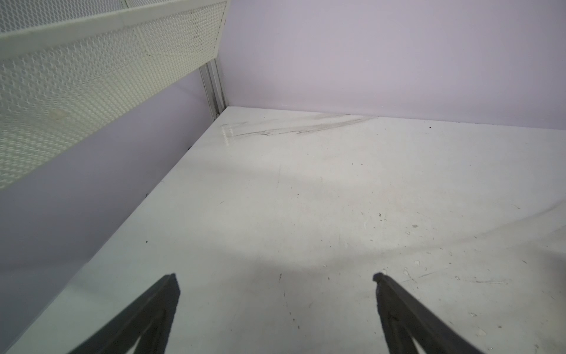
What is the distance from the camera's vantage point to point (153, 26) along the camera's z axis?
0.141 meters

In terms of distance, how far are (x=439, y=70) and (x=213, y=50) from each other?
0.360 metres

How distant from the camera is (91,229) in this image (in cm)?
25.2

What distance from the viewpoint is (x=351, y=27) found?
32.9 centimetres

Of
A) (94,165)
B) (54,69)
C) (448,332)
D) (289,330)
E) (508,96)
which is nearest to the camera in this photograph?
(448,332)

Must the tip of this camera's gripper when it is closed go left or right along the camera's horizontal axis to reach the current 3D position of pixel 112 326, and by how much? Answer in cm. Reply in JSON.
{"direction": "left", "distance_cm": 5.2}

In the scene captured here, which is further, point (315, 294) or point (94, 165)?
point (94, 165)

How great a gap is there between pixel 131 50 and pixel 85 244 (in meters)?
0.242

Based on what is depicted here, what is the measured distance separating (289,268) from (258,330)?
0.052 m

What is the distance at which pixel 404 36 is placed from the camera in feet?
1.041

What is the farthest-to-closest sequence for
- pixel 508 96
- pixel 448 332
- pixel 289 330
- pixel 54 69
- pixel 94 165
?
pixel 508 96
pixel 94 165
pixel 289 330
pixel 54 69
pixel 448 332

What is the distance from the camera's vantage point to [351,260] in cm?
19.1

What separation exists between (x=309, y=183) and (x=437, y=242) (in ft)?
0.475

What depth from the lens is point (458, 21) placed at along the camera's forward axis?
29.1 cm

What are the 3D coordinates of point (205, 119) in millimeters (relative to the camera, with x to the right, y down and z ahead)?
(-164, -116, 445)

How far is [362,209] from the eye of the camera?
23.0 centimetres

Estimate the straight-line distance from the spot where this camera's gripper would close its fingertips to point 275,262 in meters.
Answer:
0.104

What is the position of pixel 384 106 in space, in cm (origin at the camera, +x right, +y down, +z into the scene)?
(20.7, -12.6, 38.6)

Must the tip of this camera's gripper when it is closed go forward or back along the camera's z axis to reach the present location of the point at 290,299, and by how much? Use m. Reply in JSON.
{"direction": "forward", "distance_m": 0.077}

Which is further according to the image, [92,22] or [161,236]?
[161,236]

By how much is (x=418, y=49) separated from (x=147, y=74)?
1.271ft

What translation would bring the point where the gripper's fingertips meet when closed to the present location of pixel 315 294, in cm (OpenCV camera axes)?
(3.3, 4.6, 7.8)

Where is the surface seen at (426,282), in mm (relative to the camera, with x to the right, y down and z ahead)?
(130, 88, 173)

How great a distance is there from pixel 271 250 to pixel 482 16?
0.417 metres

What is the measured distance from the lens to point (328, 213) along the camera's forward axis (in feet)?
0.757

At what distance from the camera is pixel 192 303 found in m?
0.175

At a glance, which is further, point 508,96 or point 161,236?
point 508,96
